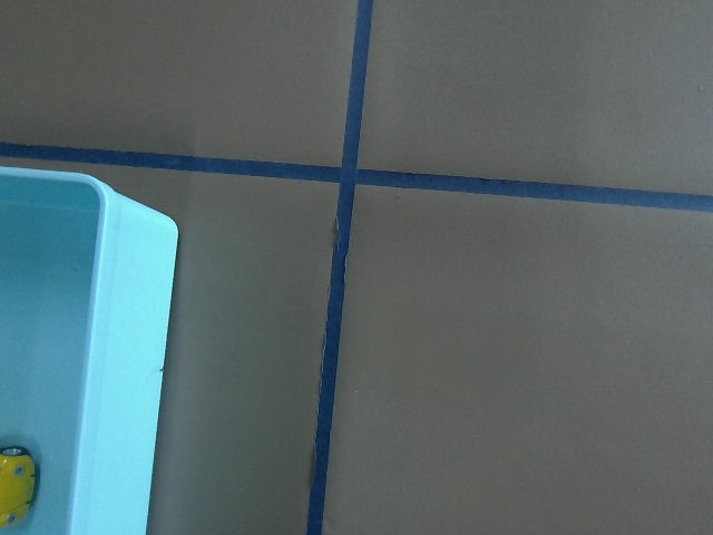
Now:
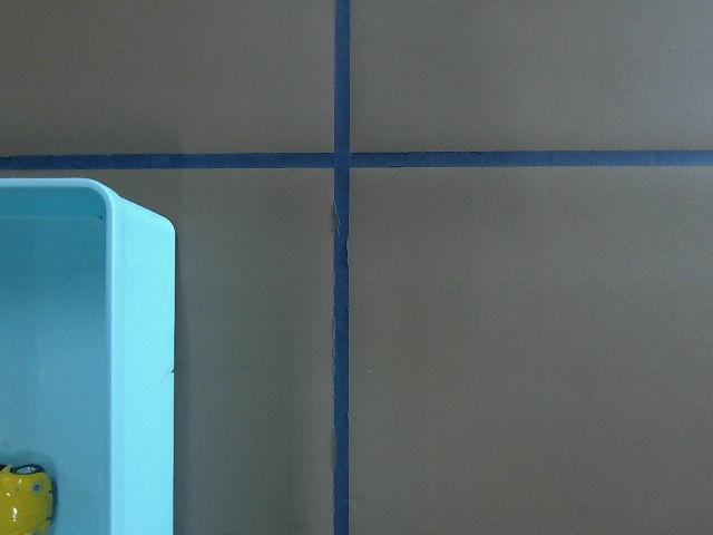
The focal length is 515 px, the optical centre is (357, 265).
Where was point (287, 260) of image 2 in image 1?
[285, 270]
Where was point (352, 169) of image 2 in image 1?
[357, 186]
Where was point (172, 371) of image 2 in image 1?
[160, 370]
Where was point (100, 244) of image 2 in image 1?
hidden
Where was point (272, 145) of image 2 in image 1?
[281, 155]
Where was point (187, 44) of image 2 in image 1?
[208, 50]
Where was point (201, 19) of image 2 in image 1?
[224, 27]
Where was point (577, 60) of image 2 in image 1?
[598, 94]
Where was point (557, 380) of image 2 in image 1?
[549, 421]
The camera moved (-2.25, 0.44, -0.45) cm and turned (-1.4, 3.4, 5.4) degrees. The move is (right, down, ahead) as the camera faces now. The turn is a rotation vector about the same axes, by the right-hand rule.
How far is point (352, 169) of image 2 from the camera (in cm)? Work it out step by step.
In image 1: (357, 186)
Lens distortion: small
Without the rotation = (357, 186) rotated by (1.4, -3.4, -5.4) degrees = (318, 175)
Disparity in x = 318 − 352 = -34 px
Pixels from centre = 318 − 357 = -39 px
Depth = (focal length × move right − pixels from centre × move ahead) / disparity = (515 × (-2.25) − (-39) × (-0.45)) / (-34) = (-1158.75 − 17.55) / (-34) = -1176.3 / (-34) = 34.6 cm
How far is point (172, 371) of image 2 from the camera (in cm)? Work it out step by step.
In image 1: (160, 370)
Lens distortion: small
Without the rotation = (160, 370) rotated by (1.4, -3.4, -5.4) degrees = (136, 379)
Disparity in x = 136 − 172 = -36 px
Pixels from centre = 136 − 357 = -221 px
Depth = (focal length × move right − pixels from centre × move ahead) / disparity = (515 × (-2.25) − (-221) × (-0.45)) / (-36) = (-1158.75 − 99.45) / (-36) = -1258.2 / (-36) = 35.0 cm
